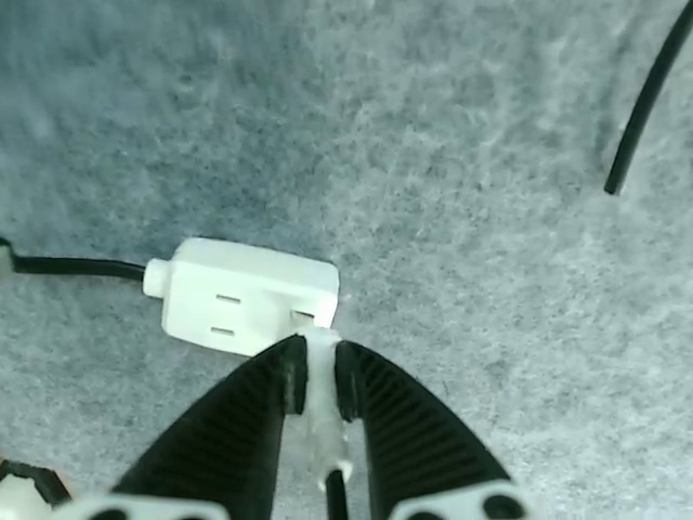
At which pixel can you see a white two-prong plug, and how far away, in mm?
(319,410), 111 mm

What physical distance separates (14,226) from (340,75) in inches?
4.12

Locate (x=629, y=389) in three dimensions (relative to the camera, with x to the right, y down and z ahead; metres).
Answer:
(0.098, 0.046, 0.177)

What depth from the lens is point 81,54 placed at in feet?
0.391

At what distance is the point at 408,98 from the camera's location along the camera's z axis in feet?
0.410

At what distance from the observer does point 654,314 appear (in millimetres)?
160

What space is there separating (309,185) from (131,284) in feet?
0.216

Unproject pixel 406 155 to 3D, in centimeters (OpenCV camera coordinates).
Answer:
(1.3, -2.9, 13.3)

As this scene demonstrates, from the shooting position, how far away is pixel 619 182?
0.132 meters

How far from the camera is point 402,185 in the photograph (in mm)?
137

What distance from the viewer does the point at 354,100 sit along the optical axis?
125 mm

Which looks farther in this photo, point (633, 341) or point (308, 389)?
point (633, 341)

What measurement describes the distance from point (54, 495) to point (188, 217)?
0.143 metres

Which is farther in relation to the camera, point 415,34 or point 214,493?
point 415,34

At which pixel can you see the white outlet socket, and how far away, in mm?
[244, 295], 137 mm

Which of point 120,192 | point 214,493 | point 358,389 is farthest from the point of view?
point 120,192

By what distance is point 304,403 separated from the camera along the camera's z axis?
113 millimetres

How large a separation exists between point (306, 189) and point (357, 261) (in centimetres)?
2.8

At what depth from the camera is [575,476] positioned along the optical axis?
0.655 feet
